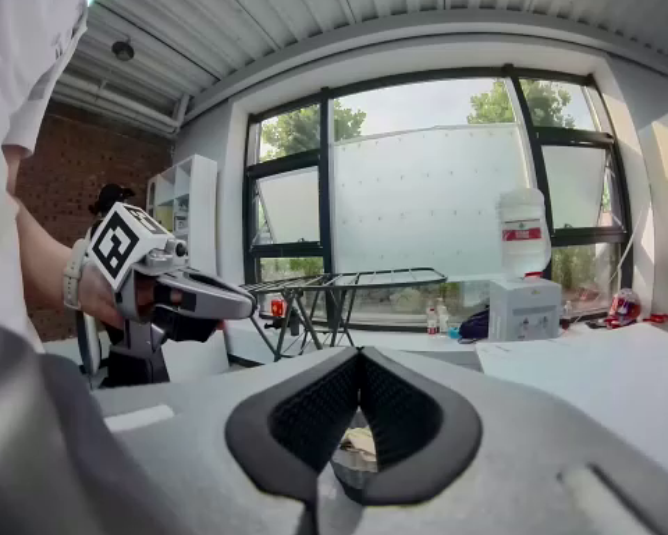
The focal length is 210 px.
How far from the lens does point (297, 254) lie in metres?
1.88

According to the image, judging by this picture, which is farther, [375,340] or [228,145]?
[228,145]

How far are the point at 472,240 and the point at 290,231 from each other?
1.69m

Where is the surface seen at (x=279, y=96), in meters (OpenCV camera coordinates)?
(-0.589, -1.637, 1.670)

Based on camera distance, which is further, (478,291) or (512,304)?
(478,291)

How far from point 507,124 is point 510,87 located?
14.38 inches

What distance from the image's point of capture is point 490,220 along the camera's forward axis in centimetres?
127.7

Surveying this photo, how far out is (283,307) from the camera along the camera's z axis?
6.709 feet

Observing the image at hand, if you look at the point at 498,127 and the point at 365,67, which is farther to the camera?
the point at 365,67

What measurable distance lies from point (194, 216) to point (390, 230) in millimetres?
1596

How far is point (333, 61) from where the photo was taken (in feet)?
4.11

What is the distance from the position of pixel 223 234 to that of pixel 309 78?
63.02 inches

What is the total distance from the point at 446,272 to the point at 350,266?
0.78 meters

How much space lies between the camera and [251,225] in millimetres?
2054

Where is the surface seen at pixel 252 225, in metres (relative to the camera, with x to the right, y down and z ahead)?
(-0.832, -0.417, 2.072)

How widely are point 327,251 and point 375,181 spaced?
2.268 feet

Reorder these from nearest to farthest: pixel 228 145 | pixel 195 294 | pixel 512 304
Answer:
pixel 195 294, pixel 512 304, pixel 228 145

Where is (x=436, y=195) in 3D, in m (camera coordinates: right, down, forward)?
(0.772, -0.541, 1.416)

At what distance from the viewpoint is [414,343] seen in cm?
134.7

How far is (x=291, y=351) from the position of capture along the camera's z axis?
5.362 ft

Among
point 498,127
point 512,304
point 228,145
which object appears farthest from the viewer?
point 228,145

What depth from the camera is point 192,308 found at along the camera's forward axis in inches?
7.53

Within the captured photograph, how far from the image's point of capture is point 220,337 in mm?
1778
